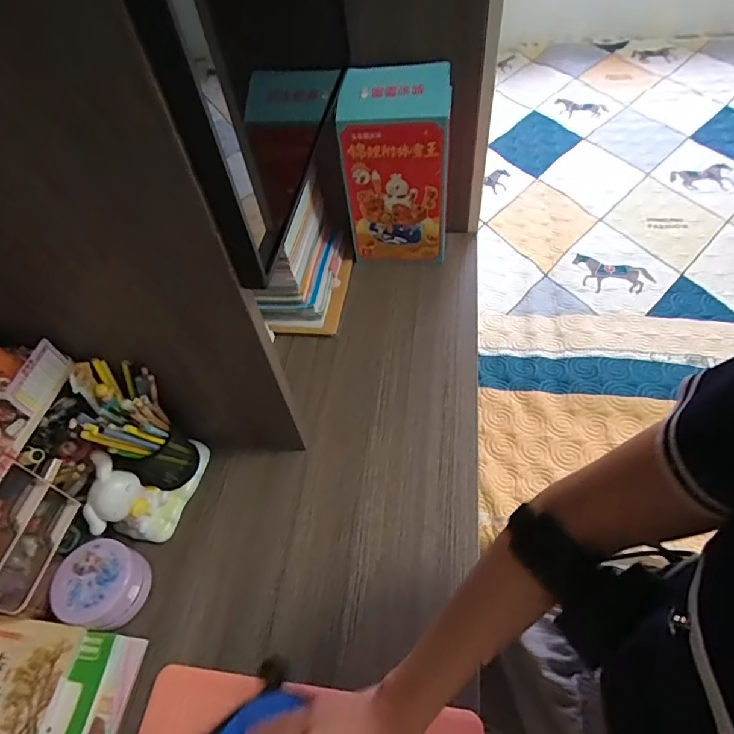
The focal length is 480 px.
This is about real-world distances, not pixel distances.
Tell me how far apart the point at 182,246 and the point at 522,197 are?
47.48 inches

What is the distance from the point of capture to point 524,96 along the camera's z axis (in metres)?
1.69

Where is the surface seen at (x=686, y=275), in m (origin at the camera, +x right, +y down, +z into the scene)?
(0.740, -0.211, 1.102)

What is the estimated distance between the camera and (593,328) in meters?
1.03

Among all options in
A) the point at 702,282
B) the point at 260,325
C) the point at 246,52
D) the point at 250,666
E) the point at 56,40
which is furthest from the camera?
the point at 702,282

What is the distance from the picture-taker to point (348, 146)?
663 millimetres

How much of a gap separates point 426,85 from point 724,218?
40.59 inches

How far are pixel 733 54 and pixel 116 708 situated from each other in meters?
2.70

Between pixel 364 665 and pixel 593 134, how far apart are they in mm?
1652

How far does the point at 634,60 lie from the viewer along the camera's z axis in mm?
1840

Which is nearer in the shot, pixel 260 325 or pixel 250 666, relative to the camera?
pixel 260 325

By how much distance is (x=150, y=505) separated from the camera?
22.06 inches

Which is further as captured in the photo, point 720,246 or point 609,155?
point 609,155

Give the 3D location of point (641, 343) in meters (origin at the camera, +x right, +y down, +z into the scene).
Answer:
(0.573, -0.048, 0.994)

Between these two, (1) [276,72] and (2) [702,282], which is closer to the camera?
(1) [276,72]

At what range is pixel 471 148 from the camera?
75.3cm

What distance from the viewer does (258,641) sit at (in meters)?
0.50

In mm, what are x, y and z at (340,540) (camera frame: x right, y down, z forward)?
(-31, 200, 548)

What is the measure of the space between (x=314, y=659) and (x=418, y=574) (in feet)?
0.45

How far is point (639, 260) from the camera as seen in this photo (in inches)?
45.12

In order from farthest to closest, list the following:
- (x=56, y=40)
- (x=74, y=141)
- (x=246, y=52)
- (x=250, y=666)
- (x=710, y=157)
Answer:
(x=710, y=157) → (x=246, y=52) → (x=250, y=666) → (x=74, y=141) → (x=56, y=40)

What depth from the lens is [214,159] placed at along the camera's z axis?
30.9 centimetres

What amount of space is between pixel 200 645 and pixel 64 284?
0.39m
